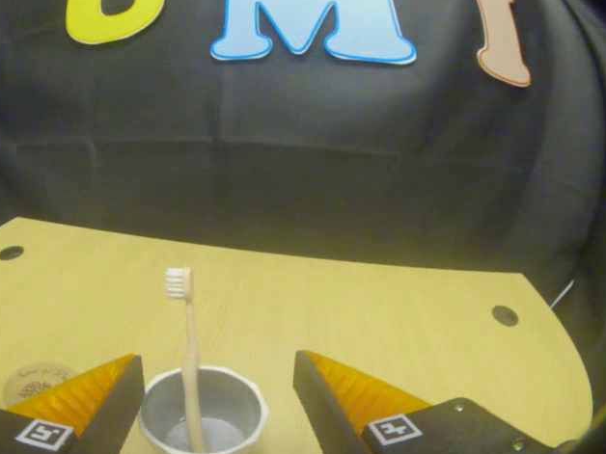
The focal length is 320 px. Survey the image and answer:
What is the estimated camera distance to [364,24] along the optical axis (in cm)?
42.0

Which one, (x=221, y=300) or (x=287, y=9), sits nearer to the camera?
(x=221, y=300)

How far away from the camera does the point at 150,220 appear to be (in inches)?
23.17

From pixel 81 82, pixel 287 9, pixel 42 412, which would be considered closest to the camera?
pixel 42 412

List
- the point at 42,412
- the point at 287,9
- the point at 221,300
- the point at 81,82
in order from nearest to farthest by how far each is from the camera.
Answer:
1. the point at 42,412
2. the point at 221,300
3. the point at 287,9
4. the point at 81,82

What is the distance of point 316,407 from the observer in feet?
0.360

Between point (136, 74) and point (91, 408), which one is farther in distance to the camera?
point (136, 74)

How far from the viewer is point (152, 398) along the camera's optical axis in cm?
14.3

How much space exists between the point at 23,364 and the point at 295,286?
1.170ft

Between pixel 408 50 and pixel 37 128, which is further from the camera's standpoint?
pixel 37 128

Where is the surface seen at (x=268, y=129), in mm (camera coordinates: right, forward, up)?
(-52, 507, 190)

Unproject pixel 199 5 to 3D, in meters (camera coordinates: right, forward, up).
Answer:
(-0.158, 0.428, 0.492)

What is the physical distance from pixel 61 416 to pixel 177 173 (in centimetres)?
55.0

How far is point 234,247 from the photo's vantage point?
589mm

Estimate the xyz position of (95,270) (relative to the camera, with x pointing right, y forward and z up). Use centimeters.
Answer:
(-29.9, 37.3, -7.4)

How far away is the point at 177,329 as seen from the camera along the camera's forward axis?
302 millimetres

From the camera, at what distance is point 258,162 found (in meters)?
0.529

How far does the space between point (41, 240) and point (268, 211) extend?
0.437 metres

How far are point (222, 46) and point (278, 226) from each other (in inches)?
15.53

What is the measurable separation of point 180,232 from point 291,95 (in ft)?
1.221

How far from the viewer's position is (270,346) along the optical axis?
0.304 meters

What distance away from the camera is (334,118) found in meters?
0.489

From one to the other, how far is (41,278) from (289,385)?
37.9 cm
